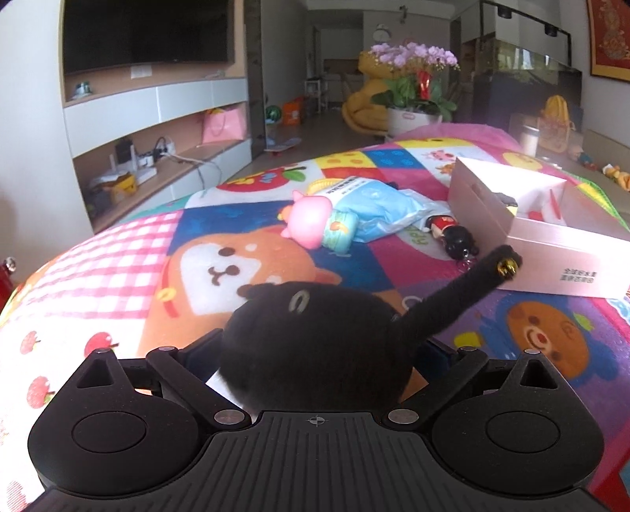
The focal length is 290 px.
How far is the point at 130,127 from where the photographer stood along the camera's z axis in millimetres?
994

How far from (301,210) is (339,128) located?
3.591 meters

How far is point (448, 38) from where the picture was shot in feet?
11.942

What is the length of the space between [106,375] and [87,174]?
4.686ft

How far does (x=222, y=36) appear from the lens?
5.230 feet

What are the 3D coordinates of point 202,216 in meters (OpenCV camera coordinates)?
(-0.132, -0.052, 0.326)

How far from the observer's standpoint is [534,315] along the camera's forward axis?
0.188m

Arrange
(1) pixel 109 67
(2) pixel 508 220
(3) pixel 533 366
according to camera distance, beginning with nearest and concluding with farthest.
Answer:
(3) pixel 533 366
(2) pixel 508 220
(1) pixel 109 67

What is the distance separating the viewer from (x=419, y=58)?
3.069 feet

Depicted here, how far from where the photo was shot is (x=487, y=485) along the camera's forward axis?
0.116 ft

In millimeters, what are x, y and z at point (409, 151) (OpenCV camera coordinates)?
(185, -216, 535)

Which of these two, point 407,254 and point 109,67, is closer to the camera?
point 407,254

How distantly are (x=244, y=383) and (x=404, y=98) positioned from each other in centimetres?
129.2

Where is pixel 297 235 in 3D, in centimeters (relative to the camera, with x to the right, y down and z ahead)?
(-1.6, -2.2, 25.8)

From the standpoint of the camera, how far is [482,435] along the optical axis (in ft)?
0.162

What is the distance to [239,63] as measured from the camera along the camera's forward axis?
1.858m

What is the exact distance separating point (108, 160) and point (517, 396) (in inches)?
64.21

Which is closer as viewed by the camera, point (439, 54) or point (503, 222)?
point (503, 222)

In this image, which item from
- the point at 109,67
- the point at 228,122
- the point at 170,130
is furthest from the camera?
the point at 228,122

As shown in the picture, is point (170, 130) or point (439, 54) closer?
point (439, 54)

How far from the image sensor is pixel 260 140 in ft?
8.049

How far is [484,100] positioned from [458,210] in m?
2.215

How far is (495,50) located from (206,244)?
2752 mm
